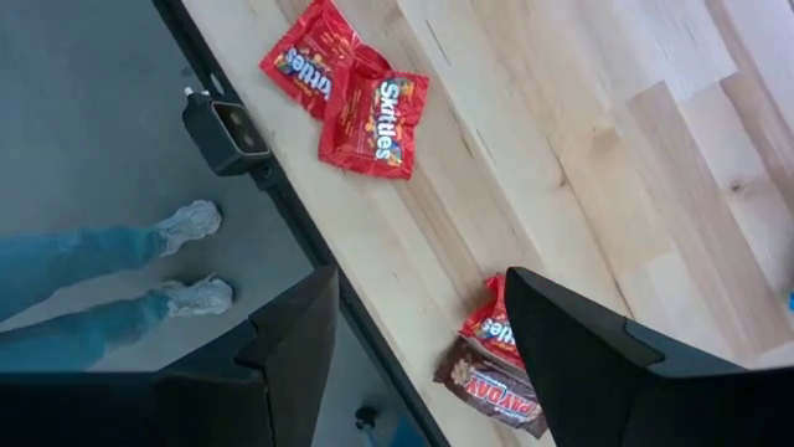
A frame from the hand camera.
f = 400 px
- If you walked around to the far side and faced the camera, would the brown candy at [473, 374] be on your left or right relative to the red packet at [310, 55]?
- Left
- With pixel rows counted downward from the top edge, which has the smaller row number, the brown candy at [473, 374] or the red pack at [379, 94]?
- The red pack
